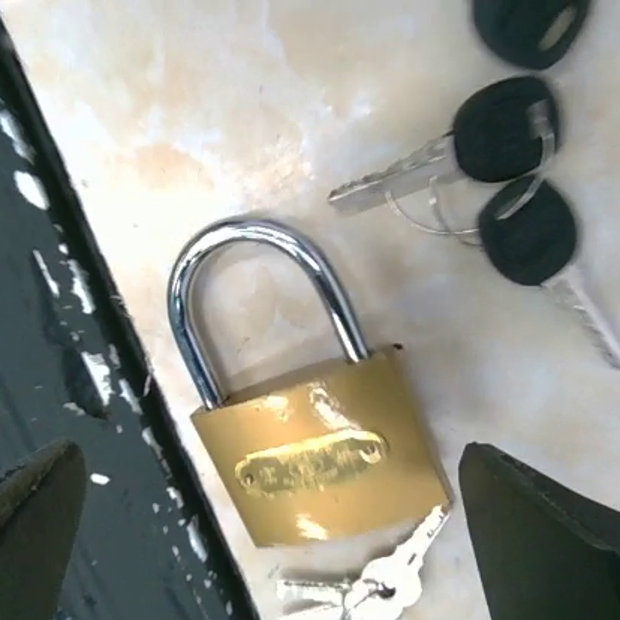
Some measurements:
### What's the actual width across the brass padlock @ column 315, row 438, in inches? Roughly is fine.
2 inches

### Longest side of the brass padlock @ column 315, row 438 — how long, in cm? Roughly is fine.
10 centimeters

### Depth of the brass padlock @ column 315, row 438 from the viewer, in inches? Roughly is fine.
7 inches

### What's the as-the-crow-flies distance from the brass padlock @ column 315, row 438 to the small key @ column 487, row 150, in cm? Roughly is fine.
9 centimeters

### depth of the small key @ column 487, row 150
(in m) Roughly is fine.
0.17 meters

